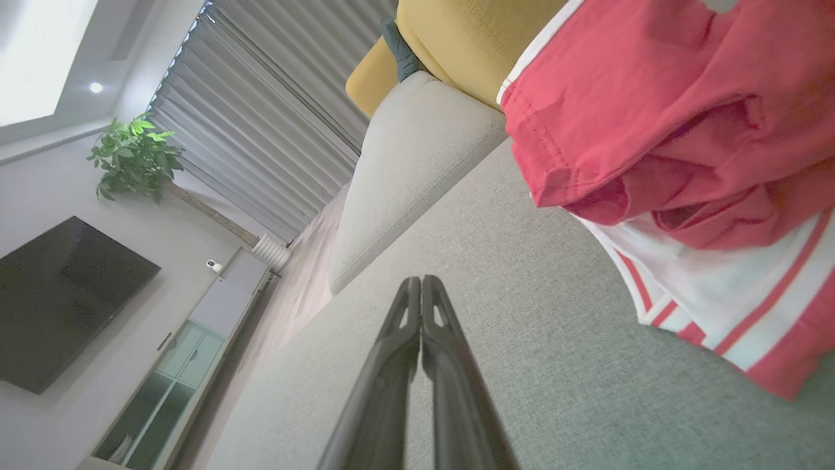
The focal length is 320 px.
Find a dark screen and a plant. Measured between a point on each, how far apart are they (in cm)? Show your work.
Dark screen: pixel (58, 300), depth ≈ 200.8 cm
Plant: pixel (134, 157), depth ≈ 285.0 cm
Difference across the image ≈ 122.9 cm
Depth difference = 285.0 - 200.8 = 84.2 cm
Total distance = √(difference across the image² + depth difference²) = √(122.9² + 84.2²) = 149.0 cm
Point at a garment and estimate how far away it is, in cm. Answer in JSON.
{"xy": [685, 150], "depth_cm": 12.6}
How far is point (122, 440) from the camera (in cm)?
170.7
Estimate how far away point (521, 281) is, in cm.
23.2
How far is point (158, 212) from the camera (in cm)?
306.0
